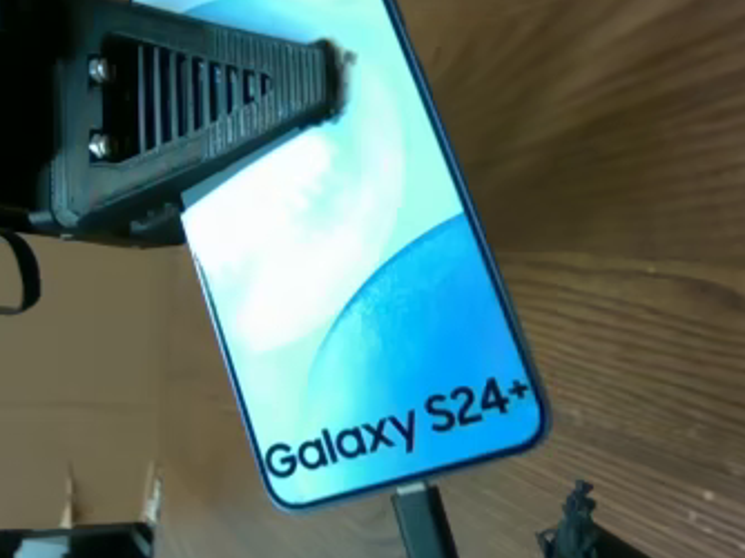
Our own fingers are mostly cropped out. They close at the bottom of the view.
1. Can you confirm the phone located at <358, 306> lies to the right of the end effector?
yep
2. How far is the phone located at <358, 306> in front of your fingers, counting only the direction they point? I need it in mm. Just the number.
88
